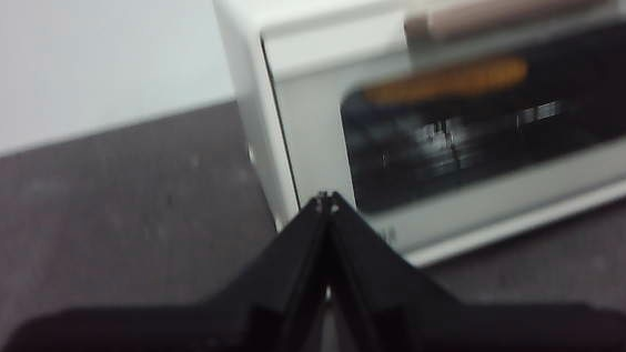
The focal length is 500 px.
The oven at (298,62): how do the jaws need to move on all three axes to get there? Answer: left 2 cm; up 0 cm; forward 14 cm
